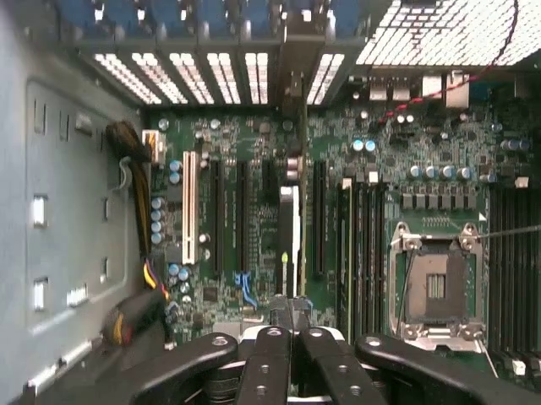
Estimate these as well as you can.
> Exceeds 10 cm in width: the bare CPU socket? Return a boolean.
False
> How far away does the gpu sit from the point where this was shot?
19.1 cm
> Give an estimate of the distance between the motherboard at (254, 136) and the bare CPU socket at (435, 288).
19.2 cm
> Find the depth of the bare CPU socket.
26.8 cm
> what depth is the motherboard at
27.1 cm
